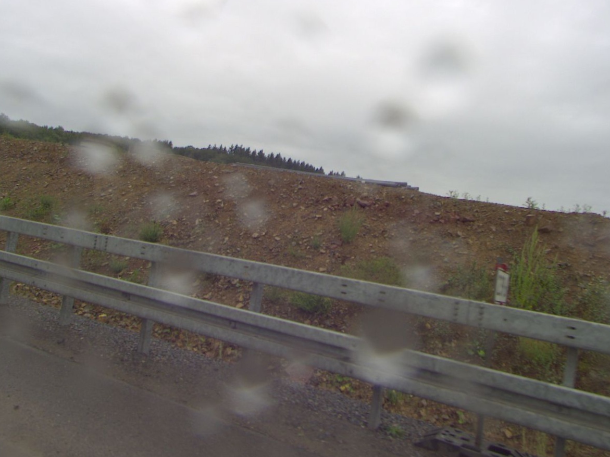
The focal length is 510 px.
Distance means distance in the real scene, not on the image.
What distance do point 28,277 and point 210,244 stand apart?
6.74 m

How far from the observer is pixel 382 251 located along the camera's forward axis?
11.6 m

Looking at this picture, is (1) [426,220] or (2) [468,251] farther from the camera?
(1) [426,220]

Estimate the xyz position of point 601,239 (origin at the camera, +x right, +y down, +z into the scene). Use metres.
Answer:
(6.00, 0.20, 10.74)

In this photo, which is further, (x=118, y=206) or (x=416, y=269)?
(x=118, y=206)

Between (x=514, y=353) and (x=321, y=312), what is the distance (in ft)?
11.2

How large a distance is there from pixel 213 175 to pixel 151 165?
2.81 meters

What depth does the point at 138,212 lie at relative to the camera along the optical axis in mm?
14684

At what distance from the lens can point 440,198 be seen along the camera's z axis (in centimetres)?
1309

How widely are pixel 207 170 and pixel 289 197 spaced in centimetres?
371

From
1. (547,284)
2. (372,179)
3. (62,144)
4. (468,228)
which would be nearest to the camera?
(547,284)

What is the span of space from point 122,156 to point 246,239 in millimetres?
8706

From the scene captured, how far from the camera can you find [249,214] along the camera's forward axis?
1365 cm

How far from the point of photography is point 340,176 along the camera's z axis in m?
15.4

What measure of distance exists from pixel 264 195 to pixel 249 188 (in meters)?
0.61

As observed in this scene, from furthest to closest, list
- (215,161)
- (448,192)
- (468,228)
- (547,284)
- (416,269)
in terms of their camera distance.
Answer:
(215,161) → (448,192) → (468,228) → (416,269) → (547,284)

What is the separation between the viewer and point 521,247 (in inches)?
429

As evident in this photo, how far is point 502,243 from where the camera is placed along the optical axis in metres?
11.2

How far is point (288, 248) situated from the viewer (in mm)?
12083

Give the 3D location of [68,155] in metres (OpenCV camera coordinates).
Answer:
(-9.24, -2.73, 19.59)

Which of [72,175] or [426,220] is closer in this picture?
[426,220]

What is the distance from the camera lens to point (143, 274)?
12.0 meters

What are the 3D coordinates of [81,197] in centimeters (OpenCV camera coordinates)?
(-727, -97, 1630)
